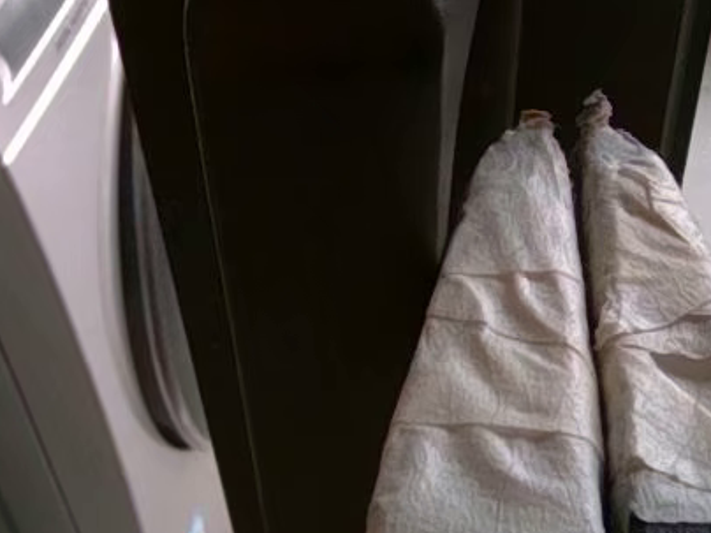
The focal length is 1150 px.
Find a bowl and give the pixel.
I don't see a bowl.

Looking at this photo, what's the depth of the surface at (0,384)?
~77.3 centimeters

Who is nearer to the camera, the surface at (57,322) or the surface at (157,365)?
the surface at (57,322)

